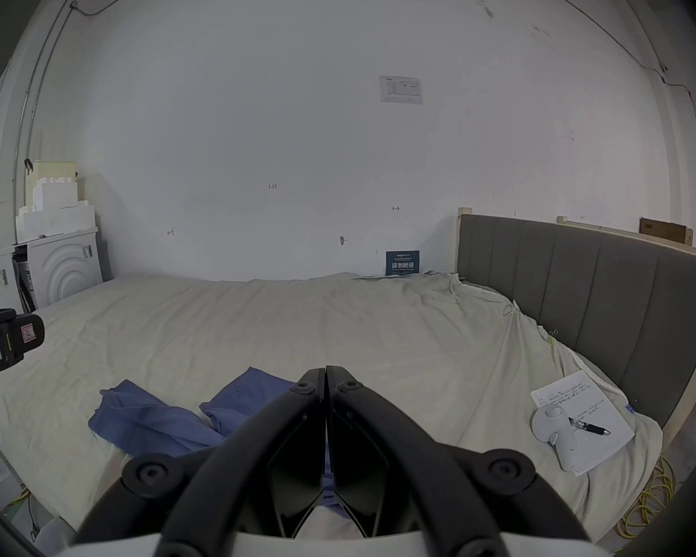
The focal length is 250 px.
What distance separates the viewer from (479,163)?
3.733ft

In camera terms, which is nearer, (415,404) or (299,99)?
(415,404)

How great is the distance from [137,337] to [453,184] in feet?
4.863

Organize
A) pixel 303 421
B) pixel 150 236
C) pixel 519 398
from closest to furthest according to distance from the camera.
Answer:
pixel 303 421 → pixel 519 398 → pixel 150 236

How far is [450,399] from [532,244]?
518 mm

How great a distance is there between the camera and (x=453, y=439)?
325mm

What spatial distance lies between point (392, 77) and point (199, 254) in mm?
1417

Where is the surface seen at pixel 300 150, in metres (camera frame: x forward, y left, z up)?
(1.093, 0.227, 0.624)

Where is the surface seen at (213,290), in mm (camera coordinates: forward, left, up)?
(990, 591, -61)

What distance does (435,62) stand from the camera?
0.967m

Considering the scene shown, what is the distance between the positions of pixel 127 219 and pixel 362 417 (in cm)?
177.9

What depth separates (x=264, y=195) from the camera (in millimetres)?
1147

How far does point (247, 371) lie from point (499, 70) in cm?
190.6

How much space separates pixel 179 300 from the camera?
843mm

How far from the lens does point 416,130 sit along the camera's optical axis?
108.6 cm

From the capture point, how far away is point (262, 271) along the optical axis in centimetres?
124.6

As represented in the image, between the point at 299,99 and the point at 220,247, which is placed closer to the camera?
the point at 299,99

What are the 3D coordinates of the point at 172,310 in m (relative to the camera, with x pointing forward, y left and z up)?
(0.751, 0.630, -0.127)

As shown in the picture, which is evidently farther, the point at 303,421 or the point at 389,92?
the point at 389,92

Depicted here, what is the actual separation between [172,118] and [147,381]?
139.3 cm

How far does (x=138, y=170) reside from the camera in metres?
1.043

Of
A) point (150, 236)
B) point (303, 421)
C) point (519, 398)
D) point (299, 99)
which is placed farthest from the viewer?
point (150, 236)

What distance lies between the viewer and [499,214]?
3.998 feet
